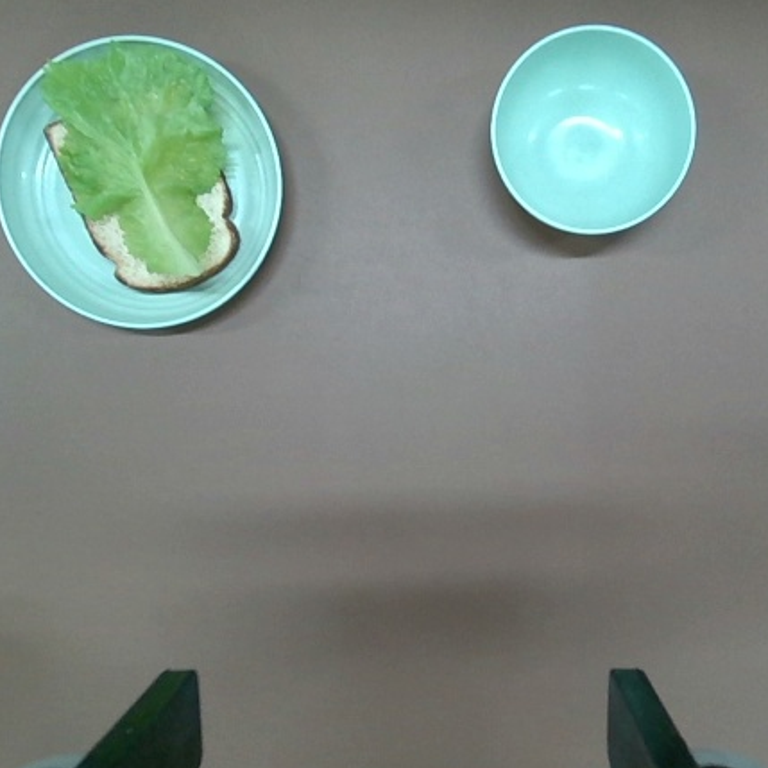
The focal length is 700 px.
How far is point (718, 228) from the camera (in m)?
0.52
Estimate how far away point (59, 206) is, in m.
0.50
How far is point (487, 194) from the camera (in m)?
0.51
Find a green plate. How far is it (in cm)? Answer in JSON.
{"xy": [47, 237], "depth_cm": 49.5}
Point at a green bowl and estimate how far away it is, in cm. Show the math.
Position in the image: (593, 111)
Edges: (593, 25), (593, 233)
Span in the image = 233 - 25 = 208 px
Actual span ~ 13.3 cm
Depth = focal length * actual span / span in the image = 700 * 13.3 / 208 = 44.8 cm
